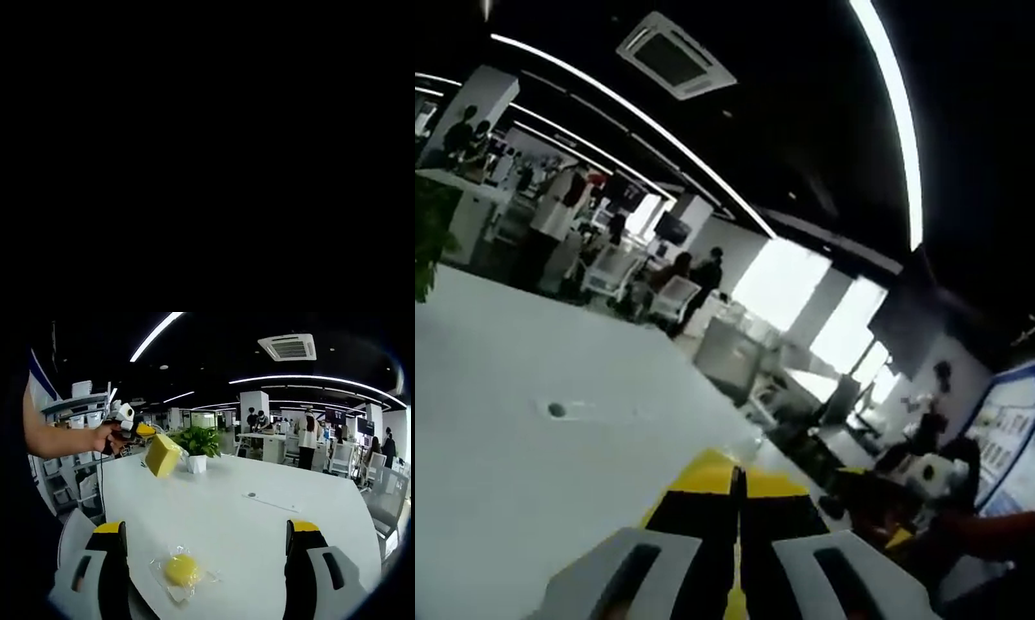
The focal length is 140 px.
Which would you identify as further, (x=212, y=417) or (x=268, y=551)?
(x=212, y=417)

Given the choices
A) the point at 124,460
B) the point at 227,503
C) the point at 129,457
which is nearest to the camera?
the point at 227,503

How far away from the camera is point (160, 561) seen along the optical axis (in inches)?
11.28

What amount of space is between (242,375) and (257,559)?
4642 mm

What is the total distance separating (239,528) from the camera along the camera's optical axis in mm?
413

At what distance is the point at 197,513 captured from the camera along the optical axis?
50.8 centimetres

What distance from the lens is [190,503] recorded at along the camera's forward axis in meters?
0.581

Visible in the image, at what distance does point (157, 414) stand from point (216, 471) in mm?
6073

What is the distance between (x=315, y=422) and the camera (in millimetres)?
1824

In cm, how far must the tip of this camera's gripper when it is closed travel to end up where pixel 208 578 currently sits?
25.3

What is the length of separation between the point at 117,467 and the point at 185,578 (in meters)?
1.272

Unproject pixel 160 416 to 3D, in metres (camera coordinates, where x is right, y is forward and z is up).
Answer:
(-2.203, 6.014, 2.232)

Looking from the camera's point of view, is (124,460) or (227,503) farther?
(124,460)

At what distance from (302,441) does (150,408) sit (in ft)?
20.662

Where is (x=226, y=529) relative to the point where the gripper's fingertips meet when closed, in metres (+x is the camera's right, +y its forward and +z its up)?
(0.058, 0.288, -0.168)

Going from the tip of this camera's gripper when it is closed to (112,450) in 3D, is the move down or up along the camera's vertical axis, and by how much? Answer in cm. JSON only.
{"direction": "up", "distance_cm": 9.3}

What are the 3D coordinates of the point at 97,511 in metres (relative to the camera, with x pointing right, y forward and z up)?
(-1.073, 0.953, -0.476)

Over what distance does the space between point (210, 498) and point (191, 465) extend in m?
0.349

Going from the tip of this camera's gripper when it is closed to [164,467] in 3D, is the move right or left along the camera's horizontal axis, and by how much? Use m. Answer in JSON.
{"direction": "left", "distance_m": 0.106}

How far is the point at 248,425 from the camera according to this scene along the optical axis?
18.187 feet

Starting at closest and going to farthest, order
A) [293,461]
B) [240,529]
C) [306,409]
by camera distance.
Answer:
[240,529], [306,409], [293,461]

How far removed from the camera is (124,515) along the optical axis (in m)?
0.472

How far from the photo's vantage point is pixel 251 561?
278 millimetres

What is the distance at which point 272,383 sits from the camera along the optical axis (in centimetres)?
399.2

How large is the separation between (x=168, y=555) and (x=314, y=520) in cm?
53.1

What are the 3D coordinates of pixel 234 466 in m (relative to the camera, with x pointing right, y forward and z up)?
(0.218, 1.034, -0.025)

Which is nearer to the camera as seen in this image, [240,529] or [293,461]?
[240,529]
